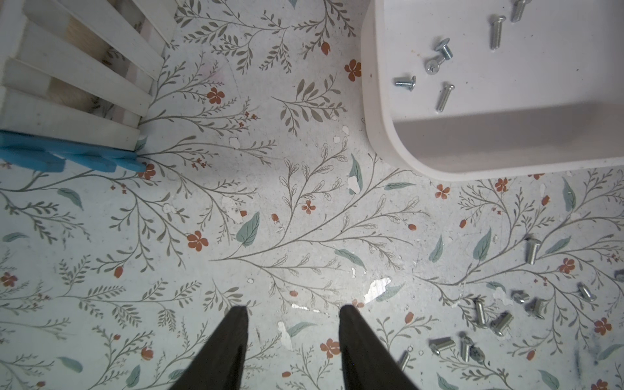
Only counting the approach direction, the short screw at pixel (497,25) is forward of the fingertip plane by 7in.
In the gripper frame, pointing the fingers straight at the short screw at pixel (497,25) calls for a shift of 7in right and 5in up.
